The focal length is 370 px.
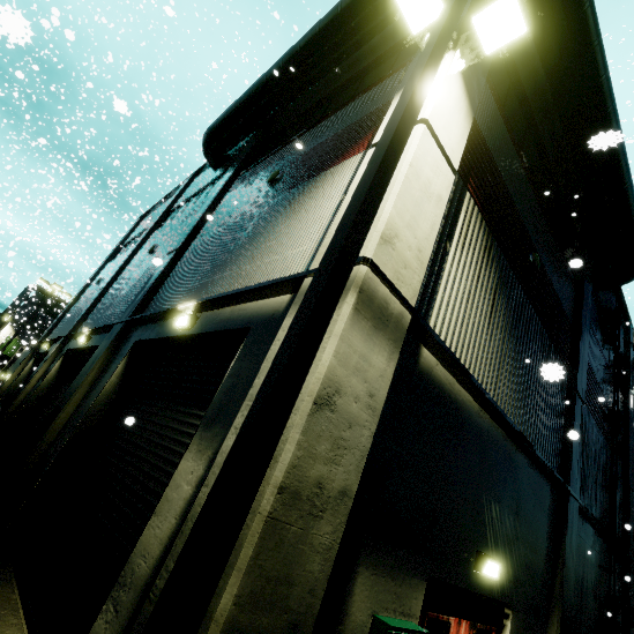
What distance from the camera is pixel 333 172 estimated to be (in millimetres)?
6635

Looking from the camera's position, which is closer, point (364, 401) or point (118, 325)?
point (364, 401)

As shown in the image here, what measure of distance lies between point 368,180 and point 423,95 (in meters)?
1.40

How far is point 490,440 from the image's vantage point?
5912 mm

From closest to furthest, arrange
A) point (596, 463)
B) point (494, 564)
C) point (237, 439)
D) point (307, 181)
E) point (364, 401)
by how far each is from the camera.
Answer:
point (237, 439), point (364, 401), point (494, 564), point (307, 181), point (596, 463)

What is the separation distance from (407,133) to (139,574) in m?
4.91

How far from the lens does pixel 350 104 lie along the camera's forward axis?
8496mm

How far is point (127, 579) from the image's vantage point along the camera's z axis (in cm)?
374

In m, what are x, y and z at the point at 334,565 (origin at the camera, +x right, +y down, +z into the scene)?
(0.17, 2.35, 3.44)

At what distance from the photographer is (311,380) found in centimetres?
327

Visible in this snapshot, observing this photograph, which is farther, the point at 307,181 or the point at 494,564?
the point at 307,181

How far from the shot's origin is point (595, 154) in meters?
9.80

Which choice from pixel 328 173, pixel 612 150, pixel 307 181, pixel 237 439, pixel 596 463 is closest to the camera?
pixel 237 439

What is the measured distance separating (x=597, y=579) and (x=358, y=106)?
1391 centimetres

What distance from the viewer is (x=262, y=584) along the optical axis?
2696 mm

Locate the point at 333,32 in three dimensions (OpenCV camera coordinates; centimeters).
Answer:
(45, -759, 1001)

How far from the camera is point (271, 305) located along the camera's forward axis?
5163 millimetres

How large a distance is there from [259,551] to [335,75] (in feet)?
41.9

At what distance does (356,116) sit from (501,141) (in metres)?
3.01

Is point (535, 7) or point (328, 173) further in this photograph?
point (535, 7)

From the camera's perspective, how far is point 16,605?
18.4 ft

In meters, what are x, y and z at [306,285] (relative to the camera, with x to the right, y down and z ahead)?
(-0.12, -0.36, 4.36)

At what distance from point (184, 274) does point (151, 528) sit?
662cm
